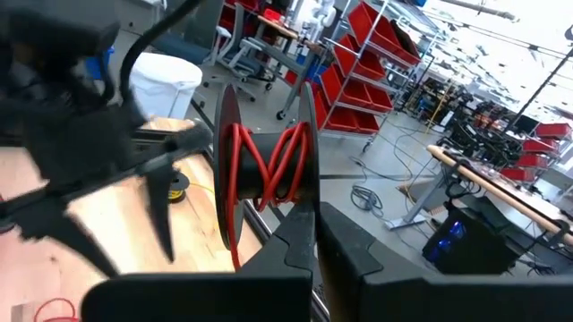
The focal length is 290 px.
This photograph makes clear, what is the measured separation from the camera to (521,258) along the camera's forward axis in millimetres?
1959

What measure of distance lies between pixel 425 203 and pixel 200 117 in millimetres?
2265

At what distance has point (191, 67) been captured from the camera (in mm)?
1849

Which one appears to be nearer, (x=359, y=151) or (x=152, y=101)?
(x=152, y=101)

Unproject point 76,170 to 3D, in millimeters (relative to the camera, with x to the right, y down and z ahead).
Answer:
(-143, 5, 194)

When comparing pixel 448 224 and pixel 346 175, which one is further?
pixel 346 175

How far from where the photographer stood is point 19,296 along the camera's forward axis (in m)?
0.335

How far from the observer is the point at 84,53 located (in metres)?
0.172

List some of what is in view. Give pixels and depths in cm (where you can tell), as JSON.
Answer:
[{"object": "black spool", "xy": [268, 161], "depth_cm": 12.1}, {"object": "red strand", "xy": [235, 246]}]

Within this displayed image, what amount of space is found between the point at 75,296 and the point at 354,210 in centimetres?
228.1

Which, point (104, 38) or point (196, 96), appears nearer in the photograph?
point (104, 38)

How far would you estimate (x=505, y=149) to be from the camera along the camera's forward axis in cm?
222.7

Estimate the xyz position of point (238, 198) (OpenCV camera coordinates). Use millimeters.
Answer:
(-21, 15, 124)

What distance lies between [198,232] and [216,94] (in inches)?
127.96

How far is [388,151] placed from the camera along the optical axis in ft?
14.006

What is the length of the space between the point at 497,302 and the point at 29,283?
48.0 centimetres

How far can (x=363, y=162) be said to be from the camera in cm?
354.5

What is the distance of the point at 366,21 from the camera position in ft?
9.149
